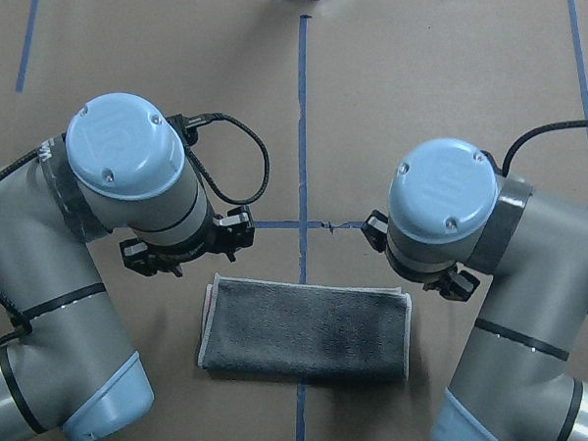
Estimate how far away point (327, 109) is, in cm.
96.4
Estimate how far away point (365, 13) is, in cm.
102.4
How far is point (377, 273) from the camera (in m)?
0.875
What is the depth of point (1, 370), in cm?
50.3
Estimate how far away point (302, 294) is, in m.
0.851
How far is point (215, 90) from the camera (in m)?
0.974
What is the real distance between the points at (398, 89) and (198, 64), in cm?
28.9
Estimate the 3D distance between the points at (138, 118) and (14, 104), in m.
0.581
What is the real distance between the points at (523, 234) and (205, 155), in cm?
55.0
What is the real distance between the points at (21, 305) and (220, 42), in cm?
63.0
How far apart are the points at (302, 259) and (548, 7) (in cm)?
55.3
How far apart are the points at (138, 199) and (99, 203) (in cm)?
2.9
